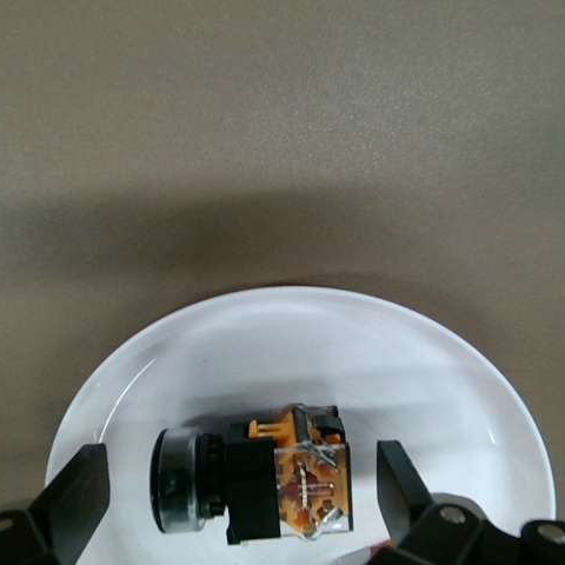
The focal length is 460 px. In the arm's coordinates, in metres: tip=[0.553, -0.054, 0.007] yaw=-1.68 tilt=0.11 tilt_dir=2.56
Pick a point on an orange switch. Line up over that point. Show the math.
Orange switch: pixel (259, 477)
Spot straight below the gripper: (242, 450)
Gap right in the picture ≈ 0.007 m
Gap up in the picture ≈ 0.000 m
Picture right, in the arm's axes = (cos(yaw), sin(yaw)) = (cos(-1.68), sin(-1.68)) = (-0.109, -0.994)
Picture up, in the arm's axes = (-sin(yaw), cos(yaw)) = (0.994, -0.109)
Move = gap right · picture right + gap up · picture up = 0.007 · (-0.109, -0.994) + 0.000 · (0.994, -0.109) = (-0.001, -0.007) m
Goal = tip + move = (0.553, -0.054) + (-0.001, -0.007) = (0.552, -0.061) m
Length of the move = √((-0.001)² + (-0.007)²) = 0.007 m
Lined up before moving (within 0.02 m)? 0.007 < 0.02, so yes
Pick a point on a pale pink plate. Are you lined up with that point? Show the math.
Pale pink plate: pixel (387, 354)
Spot straight below the gripper: (242, 450)
Gap right in the picture ≈ 0.053 m
Gap up in the picture ≈ 0.034 m
Picture right, in the arm's axes = (cos(yaw), sin(yaw)) = (cos(-1.68), sin(-1.68)) = (-0.109, -0.994)
Picture up, in the arm's axes = (-sin(yaw), cos(yaw)) = (0.994, -0.109)
Move = gap right · picture right + gap up · picture up = 0.053 · (-0.109, -0.994) + 0.034 · (0.994, -0.109) = (0.028, -0.056) m
Goal = tip + move = (0.553, -0.054) + (0.028, -0.056) = (0.581, -0.110) m
Length of the move = √(0.028² + (-0.056)²) = 0.063 m
Lined up (within 0.02 m)? 0.063 ≥ 0.02, so no
